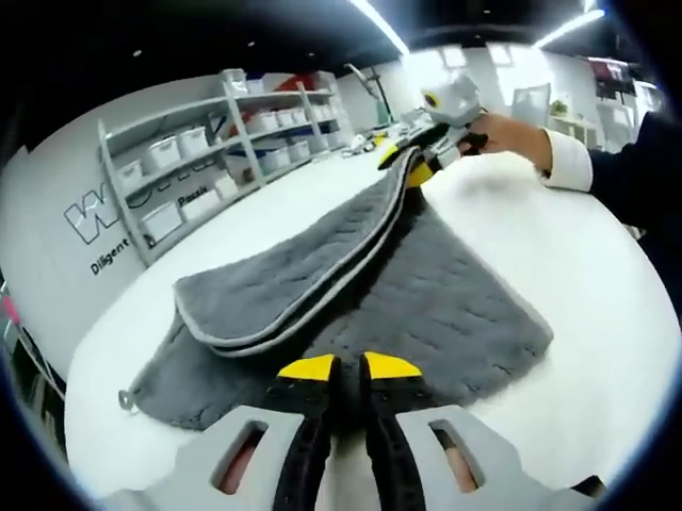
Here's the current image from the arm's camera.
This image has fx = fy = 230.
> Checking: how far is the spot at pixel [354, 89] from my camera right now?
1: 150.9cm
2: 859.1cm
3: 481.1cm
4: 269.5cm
3
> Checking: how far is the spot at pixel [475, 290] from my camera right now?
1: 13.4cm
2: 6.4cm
1
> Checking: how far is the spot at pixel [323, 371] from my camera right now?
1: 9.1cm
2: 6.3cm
1
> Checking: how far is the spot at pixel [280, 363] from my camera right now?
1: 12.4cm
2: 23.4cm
1
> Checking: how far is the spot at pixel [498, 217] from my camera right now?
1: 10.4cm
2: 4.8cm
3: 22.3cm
3
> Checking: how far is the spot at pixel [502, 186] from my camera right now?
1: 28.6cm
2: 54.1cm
1
